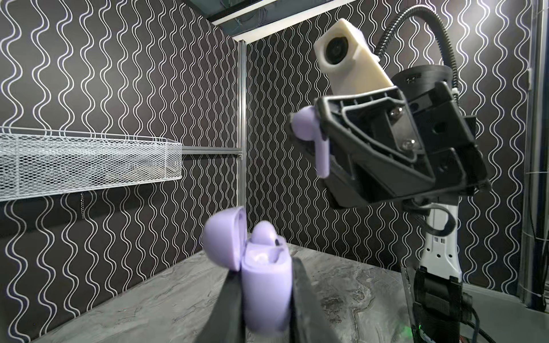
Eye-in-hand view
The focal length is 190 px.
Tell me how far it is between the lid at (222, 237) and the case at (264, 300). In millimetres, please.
26 mm.

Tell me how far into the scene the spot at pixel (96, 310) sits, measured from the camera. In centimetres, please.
48.9 cm.

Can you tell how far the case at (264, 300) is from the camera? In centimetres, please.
6.7 cm.

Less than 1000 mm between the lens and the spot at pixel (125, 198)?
Yes.

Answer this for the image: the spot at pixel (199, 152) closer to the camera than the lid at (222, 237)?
No.

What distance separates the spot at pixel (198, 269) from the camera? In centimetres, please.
67.0 cm.

